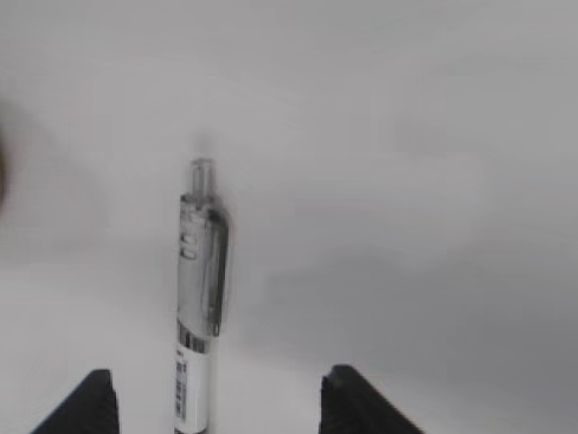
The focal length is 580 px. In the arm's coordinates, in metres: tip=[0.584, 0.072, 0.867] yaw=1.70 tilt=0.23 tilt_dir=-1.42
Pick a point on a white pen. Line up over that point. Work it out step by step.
White pen: pixel (204, 228)
Going straight down, the gripper lands at: (265, 246)
Error right in the picture ≈ -0.018 m
Error up in the picture ≈ 0.007 m
Picture right, in the arm's axes = (cos(yaw), sin(yaw)) = (cos(1.70), sin(1.70)) = (-0.129, 0.992)
Picture up, in the arm's axes = (-sin(yaw), cos(yaw)) = (-0.992, -0.129)
Move = error right * picture right + error up * picture up = -0.018 * (-0.129, 0.992) + 0.007 * (-0.992, -0.129) = (-0.005, -0.019) m
Target = tip + move = (0.584, 0.072) + (-0.005, -0.019) = (0.579, 0.053) m
Length of the move = sqrt((-0.005)^2 + (-0.019)^2) = 0.01965 m
Lined up before moving (within 0.02 m)? 0.01965 < 0.02, so yes
